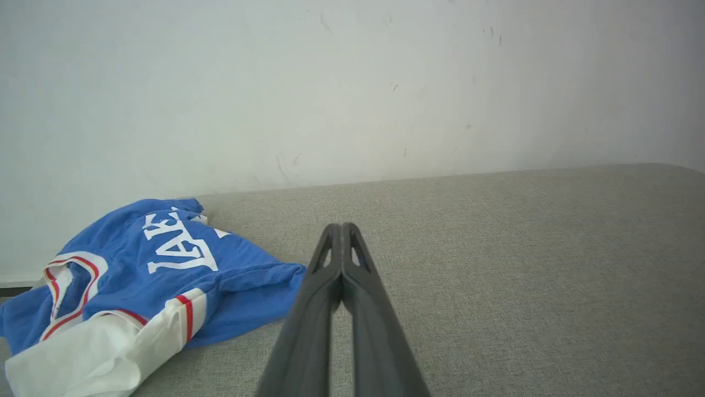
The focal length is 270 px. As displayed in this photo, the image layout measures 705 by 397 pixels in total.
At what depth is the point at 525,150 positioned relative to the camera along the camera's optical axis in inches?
22.88

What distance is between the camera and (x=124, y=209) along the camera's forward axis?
1.066 ft

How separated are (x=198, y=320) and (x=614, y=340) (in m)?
0.33

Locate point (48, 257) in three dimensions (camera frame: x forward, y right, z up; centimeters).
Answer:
(66.9, -78.1, -17.2)

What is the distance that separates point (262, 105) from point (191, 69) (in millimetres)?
127

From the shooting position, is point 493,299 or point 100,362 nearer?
point 100,362

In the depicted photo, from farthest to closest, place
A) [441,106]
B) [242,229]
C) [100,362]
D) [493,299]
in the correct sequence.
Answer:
[441,106] → [242,229] → [493,299] → [100,362]

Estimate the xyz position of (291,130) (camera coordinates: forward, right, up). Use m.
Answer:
(0.527, -0.112, 0.118)

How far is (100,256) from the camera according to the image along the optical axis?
0.30 meters

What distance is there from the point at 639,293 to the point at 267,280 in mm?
341

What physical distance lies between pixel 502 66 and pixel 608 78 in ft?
0.75

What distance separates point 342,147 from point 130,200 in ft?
1.58

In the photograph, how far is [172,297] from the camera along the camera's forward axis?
8.90 inches

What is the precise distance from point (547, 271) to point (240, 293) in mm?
290

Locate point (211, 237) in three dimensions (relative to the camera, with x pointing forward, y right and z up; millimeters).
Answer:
(286, -145, -49)

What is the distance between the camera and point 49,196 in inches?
22.38

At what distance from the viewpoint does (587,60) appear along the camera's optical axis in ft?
1.58

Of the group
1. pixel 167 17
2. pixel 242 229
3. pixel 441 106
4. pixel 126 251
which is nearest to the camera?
pixel 126 251

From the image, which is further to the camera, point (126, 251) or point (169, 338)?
point (126, 251)

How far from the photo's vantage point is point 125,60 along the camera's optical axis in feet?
1.44

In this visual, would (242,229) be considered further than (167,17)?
No

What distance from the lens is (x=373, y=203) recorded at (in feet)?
1.27

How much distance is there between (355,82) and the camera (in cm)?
48.5
